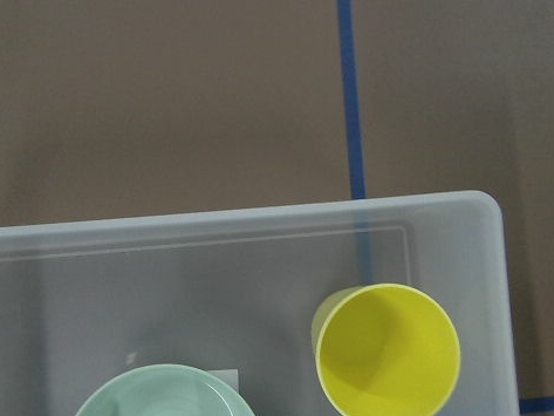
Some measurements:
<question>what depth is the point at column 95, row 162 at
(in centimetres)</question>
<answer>about 36.3 cm</answer>
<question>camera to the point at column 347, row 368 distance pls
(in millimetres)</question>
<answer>about 360 mm</answer>
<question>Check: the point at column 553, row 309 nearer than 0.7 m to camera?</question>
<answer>yes</answer>
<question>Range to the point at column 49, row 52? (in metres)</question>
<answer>about 0.363 m</answer>
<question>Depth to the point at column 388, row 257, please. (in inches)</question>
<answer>about 14.9 in</answer>
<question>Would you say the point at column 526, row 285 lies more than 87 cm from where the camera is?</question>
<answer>no</answer>
